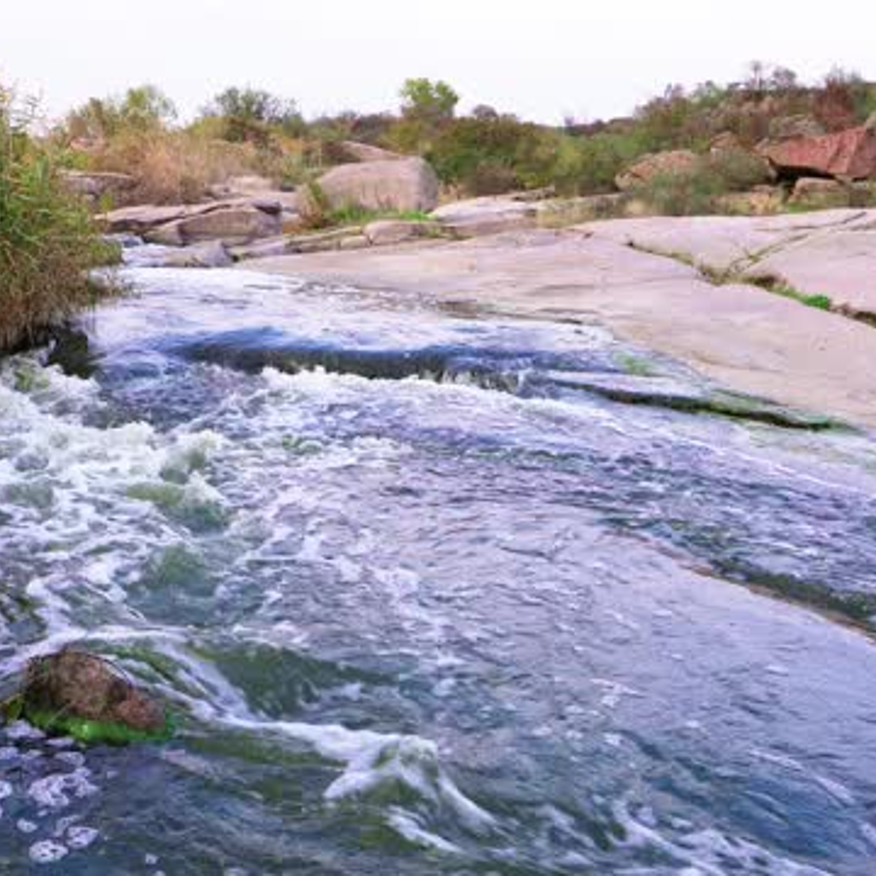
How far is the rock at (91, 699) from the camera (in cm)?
317.0
